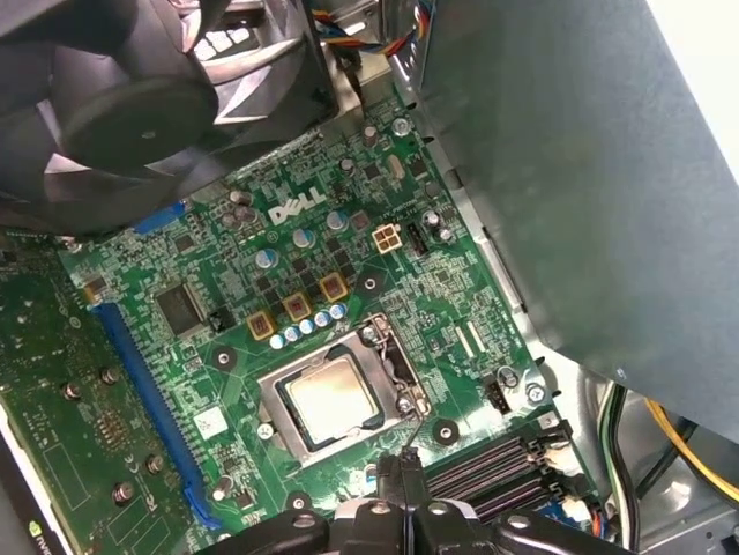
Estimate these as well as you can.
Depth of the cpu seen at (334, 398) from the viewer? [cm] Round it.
20 centimeters

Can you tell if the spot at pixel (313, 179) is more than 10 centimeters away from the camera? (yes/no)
Yes

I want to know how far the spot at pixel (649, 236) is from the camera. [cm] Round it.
9 centimeters

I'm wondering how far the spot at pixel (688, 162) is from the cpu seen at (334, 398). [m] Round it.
0.16 meters

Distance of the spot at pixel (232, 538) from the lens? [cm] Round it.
9 centimeters

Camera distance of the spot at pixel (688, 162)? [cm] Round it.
7 centimeters

